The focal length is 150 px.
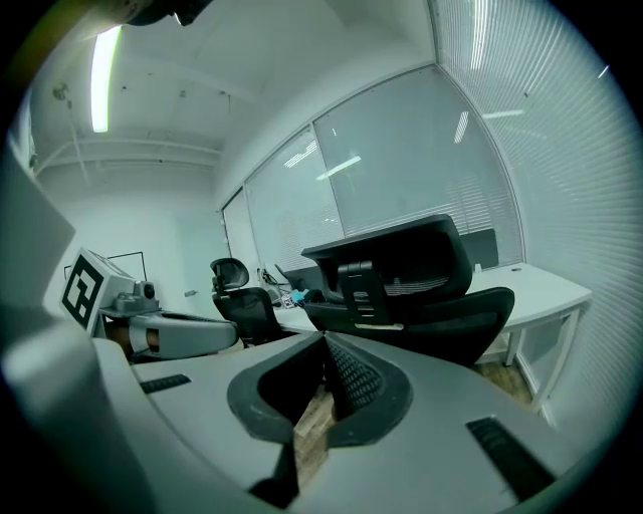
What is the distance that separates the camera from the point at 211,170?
2505mm

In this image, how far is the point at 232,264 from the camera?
0.796 meters

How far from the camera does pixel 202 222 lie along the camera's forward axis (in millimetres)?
2280

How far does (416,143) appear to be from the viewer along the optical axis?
2.685 ft

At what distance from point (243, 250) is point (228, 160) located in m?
1.664

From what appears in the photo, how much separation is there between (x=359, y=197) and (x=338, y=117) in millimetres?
799

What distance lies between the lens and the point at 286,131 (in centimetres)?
139.8

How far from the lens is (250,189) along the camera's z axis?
1.865m

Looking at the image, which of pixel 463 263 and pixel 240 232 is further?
pixel 240 232

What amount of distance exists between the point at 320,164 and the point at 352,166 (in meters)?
0.308

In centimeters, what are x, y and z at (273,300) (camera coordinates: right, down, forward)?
(-42.8, 38.4, 123.7)

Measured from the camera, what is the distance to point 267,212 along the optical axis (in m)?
1.708

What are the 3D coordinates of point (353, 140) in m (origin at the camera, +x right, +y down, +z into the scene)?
(0.239, -0.950, 1.055)

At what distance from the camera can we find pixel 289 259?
1.599m

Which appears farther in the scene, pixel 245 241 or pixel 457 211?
pixel 245 241

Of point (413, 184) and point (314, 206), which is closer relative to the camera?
point (413, 184)

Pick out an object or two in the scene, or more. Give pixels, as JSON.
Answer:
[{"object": "chair", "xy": [402, 277]}]

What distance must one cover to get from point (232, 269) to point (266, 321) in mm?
361
